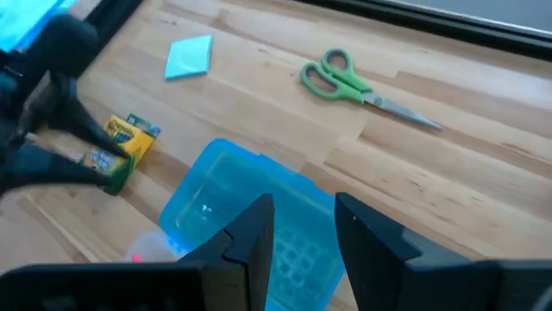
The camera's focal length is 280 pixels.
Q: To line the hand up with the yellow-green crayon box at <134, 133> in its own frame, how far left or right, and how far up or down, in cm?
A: Left: 22.7 cm and down: 5.7 cm.
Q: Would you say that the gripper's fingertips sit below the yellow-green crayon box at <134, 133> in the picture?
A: Yes.
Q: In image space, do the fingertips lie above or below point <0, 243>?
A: Above.
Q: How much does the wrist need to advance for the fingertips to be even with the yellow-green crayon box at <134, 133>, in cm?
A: 29.8 cm.
